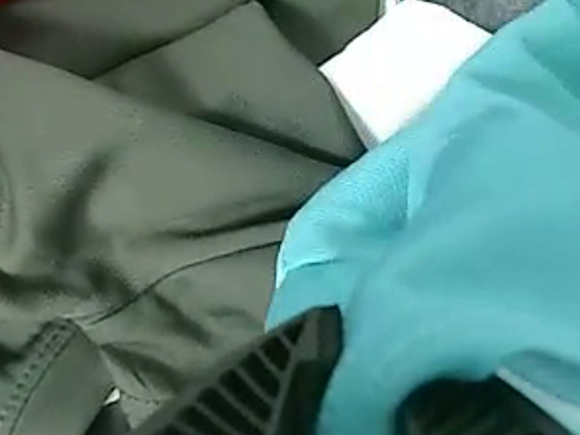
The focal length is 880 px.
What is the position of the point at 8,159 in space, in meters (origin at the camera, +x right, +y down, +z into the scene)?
(-0.064, -0.014, 0.214)

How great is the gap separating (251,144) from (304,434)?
0.360 ft

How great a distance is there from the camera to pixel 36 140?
21.4 cm

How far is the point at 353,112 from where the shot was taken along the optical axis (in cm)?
22.9

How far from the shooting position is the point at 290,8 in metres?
0.239

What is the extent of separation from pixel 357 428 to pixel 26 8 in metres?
0.166

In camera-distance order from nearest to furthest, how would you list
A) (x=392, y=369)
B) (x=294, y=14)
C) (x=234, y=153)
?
(x=392, y=369) → (x=234, y=153) → (x=294, y=14)

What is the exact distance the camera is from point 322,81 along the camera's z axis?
0.224 m

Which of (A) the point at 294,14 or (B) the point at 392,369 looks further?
(A) the point at 294,14

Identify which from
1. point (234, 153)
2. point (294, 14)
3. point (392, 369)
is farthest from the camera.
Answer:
point (294, 14)

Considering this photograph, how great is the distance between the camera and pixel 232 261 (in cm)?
22.3

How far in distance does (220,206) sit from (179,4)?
2.25 inches

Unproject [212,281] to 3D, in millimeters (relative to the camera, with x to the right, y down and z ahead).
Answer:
(-19, 16, 228)

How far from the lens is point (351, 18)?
24.1 cm

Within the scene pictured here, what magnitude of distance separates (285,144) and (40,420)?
0.299 ft

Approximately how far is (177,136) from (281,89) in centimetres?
2.9

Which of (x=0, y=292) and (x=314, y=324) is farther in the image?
(x=0, y=292)

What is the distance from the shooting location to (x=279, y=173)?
0.715 ft

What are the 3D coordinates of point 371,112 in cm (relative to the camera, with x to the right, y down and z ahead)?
(2.1, -2.7, 23.0)

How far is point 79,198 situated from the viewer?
22.0cm

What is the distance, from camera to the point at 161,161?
21.5cm

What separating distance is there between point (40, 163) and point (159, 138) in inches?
1.07
